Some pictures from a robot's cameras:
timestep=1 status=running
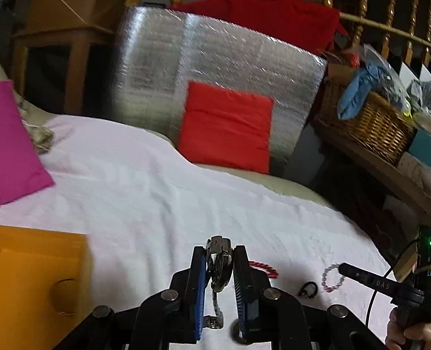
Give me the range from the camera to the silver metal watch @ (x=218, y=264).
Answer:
4.2 inches.
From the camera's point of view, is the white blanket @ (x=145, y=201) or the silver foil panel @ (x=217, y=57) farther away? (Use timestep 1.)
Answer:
The silver foil panel.
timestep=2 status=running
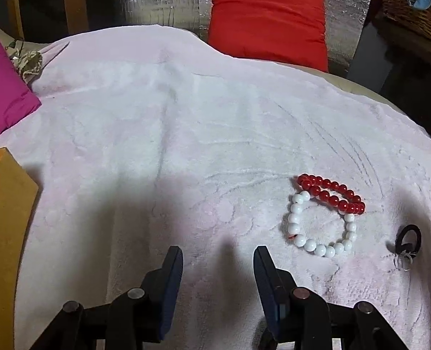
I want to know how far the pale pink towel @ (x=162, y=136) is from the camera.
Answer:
9.6 inches.
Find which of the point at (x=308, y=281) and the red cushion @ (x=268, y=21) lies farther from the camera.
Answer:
The red cushion @ (x=268, y=21).
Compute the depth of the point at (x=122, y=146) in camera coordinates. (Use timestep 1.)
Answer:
24.6 inches.
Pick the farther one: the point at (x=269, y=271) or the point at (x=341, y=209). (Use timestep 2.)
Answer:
The point at (x=341, y=209).
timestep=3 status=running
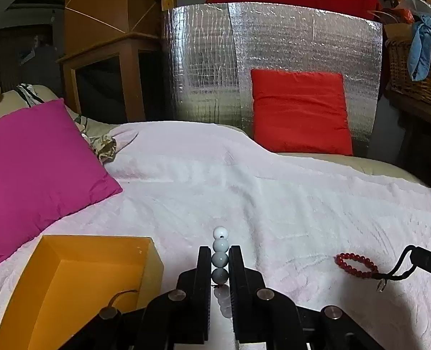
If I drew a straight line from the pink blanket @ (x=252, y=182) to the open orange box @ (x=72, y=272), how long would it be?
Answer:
16.1 inches.
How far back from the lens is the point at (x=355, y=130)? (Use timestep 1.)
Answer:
28.4 inches.
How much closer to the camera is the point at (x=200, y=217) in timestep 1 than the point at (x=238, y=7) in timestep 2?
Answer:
3.4 inches.
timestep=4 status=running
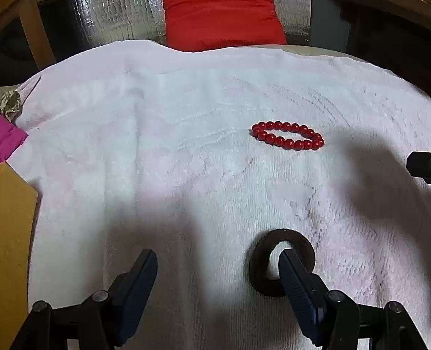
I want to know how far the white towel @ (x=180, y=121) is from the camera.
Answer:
10.2 inches.
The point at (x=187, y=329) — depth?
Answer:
4.4 inches.
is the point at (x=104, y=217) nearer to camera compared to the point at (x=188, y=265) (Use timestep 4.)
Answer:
No.
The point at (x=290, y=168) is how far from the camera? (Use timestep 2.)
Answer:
8.5 inches.
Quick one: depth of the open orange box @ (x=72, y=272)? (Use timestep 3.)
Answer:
10.6 inches.
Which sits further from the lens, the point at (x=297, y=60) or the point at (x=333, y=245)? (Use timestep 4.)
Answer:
The point at (x=297, y=60).
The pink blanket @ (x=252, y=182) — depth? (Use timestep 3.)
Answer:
19.6 inches.
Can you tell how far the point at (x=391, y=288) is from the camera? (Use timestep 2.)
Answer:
5.1 inches.
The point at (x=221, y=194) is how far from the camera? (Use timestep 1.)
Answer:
24.1 inches.
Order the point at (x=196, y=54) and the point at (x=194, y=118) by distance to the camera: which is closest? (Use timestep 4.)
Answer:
The point at (x=194, y=118).
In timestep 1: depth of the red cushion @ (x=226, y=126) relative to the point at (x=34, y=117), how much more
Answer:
13.1 inches.
